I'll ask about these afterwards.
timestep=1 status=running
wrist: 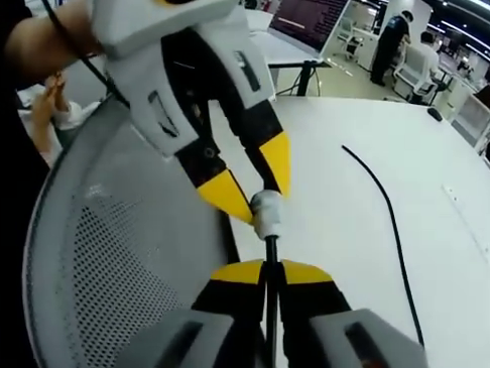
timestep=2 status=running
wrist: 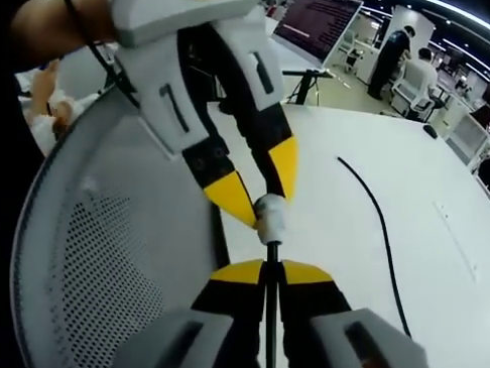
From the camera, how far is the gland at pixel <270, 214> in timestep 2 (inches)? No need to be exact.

It's roughly 5 in from the lens.

